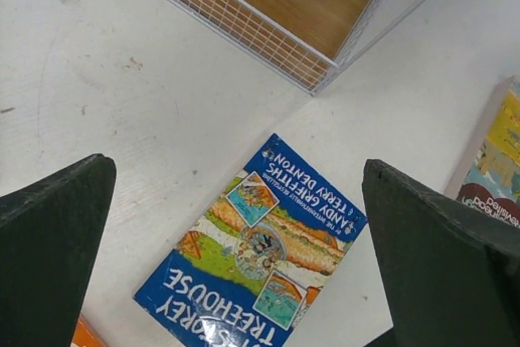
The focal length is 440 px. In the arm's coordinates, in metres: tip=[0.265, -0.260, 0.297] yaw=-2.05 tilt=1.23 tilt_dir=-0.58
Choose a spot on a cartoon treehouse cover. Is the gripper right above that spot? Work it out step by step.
Cartoon treehouse cover: pixel (230, 290)
Spot straight below the gripper: (170, 229)
Error right in the image: about 0.054 m
Error up in the image: about -0.052 m
Image right, in the arm's axes = (cos(yaw), sin(yaw)) = (cos(-2.05), sin(-2.05)) = (-0.461, -0.887)
Image up, in the arm's axes = (-sin(yaw), cos(yaw)) = (0.887, -0.461)
Move = error right * image right + error up * image up = 0.054 * (-0.461, -0.887) + (-0.052) * (0.887, -0.461) = (-0.071, -0.024) m
New position = tip + move = (0.265, -0.260) + (-0.071, -0.024) = (0.194, -0.284) m
Distance to move = sqrt((-0.071)^2 + (-0.024)^2) = 0.075 m
Lined up (within 0.02 m)? 0.075 >= 0.02, so no
